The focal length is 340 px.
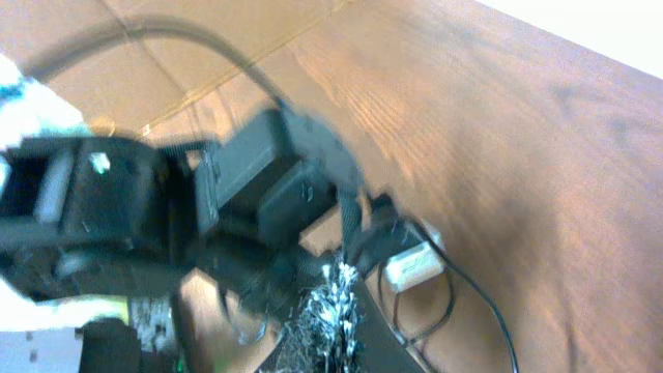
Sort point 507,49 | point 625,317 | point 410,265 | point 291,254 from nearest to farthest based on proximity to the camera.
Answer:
point 291,254 → point 410,265 → point 625,317 → point 507,49

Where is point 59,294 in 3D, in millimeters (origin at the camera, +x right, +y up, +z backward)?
(-124, -51, -154)

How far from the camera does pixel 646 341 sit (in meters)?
0.315

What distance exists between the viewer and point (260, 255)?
200 mm

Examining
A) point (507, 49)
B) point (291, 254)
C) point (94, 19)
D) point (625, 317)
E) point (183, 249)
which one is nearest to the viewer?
point (183, 249)

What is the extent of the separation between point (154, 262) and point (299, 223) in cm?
7.4

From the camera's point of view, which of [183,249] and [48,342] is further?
[48,342]

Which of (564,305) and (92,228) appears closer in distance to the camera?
(92,228)

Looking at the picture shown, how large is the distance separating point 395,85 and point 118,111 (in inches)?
24.10

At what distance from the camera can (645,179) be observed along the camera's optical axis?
1.269 feet

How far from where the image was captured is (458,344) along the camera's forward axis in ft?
1.194

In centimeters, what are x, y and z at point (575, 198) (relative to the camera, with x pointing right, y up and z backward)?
(29.8, -1.6, -40.2)

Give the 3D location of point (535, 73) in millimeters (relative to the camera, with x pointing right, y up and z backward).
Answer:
(321, 174, -518)

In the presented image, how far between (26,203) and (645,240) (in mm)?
521

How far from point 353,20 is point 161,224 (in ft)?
2.401

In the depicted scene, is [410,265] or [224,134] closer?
[410,265]

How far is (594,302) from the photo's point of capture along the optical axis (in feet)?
1.126

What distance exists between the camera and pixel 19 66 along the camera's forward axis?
0.624m

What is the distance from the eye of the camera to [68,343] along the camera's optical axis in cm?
30.7

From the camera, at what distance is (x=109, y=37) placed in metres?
0.651

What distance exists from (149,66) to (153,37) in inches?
2.53

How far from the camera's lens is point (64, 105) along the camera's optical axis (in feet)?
2.292

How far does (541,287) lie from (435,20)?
540 millimetres
